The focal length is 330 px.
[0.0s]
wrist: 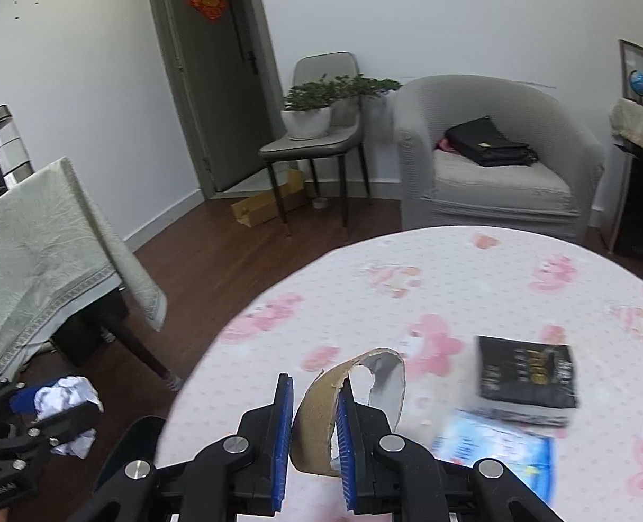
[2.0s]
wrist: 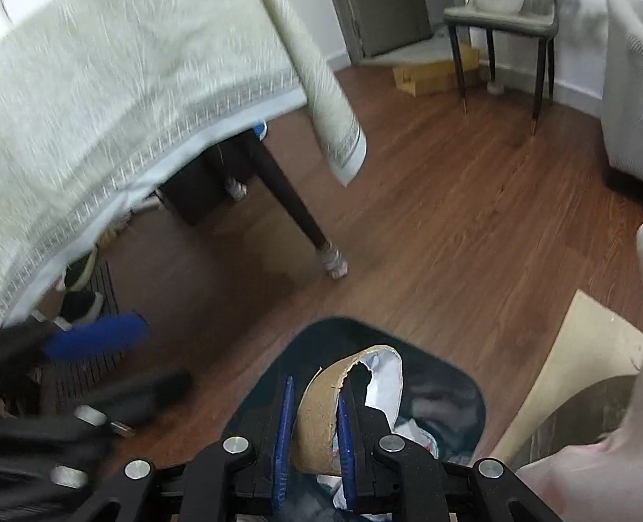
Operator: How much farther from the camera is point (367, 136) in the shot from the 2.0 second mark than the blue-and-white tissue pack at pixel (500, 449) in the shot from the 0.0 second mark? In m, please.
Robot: 1.030 metres
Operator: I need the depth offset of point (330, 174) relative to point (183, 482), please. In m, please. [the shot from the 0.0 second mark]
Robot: ~1.759 metres
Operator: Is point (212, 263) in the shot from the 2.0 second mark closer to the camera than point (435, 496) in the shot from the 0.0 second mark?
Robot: no
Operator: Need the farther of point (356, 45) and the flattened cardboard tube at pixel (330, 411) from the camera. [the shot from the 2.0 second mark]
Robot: point (356, 45)
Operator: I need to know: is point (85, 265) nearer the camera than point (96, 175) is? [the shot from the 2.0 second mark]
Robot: no
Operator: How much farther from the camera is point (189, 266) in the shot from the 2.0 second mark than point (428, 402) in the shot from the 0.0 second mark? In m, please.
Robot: 0.758 metres
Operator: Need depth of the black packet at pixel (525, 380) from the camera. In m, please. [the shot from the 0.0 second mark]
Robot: ~0.153 metres
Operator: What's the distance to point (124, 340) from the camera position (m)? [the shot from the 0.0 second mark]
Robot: ~0.695 metres
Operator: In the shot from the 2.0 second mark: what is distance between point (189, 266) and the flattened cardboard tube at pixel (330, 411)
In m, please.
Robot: ~0.937 metres
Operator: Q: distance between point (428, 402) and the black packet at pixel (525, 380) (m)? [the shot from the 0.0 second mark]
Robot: ~0.064 metres
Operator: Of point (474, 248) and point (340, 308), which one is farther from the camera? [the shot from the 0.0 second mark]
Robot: point (474, 248)
